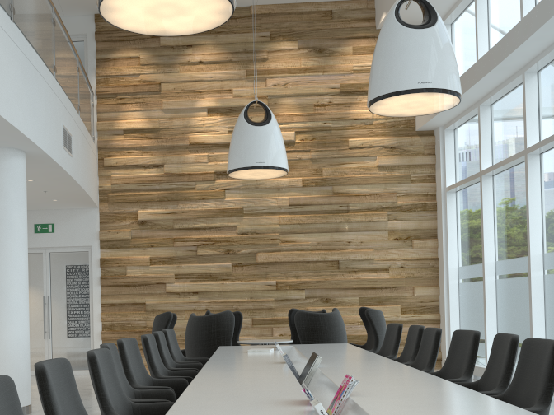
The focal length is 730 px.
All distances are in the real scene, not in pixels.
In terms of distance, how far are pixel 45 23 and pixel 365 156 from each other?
6.31m

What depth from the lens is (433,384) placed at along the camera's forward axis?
3983 mm

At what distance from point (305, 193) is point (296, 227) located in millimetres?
638

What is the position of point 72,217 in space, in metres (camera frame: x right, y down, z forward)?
(-3.80, 0.18, 13.43)

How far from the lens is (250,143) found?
10.3 metres

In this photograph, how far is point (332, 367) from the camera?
5207 millimetres

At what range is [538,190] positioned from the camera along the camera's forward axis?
1000 cm

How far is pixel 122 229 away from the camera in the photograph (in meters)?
13.4

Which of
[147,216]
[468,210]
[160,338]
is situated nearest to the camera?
[160,338]

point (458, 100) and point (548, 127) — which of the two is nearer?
point (458, 100)

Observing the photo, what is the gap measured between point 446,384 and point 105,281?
33.0ft

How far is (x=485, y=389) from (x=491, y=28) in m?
8.09

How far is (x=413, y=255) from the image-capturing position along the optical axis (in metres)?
13.3

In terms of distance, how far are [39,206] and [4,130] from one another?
5.63 metres

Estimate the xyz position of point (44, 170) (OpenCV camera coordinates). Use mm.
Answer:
(-3143, -500, 9817)

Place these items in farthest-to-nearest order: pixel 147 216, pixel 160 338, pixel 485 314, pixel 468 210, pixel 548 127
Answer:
pixel 147 216 → pixel 468 210 → pixel 485 314 → pixel 548 127 → pixel 160 338

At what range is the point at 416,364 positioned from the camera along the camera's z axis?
6523 mm

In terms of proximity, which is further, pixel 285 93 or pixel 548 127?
pixel 285 93

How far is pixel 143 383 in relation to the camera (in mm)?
5574

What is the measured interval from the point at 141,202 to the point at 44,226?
6.10 ft

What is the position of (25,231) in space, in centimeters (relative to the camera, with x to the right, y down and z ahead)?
(-296, 28, 845)

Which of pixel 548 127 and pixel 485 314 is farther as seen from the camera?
pixel 485 314

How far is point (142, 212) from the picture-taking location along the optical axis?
13.4 m
